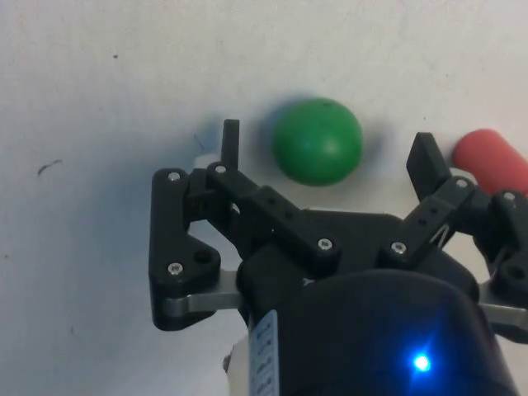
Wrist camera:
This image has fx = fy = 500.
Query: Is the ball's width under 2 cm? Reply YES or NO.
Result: NO.
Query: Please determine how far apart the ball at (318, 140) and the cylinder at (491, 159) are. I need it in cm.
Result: 9.7 cm.
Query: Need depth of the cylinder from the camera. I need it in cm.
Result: 25.9 cm.
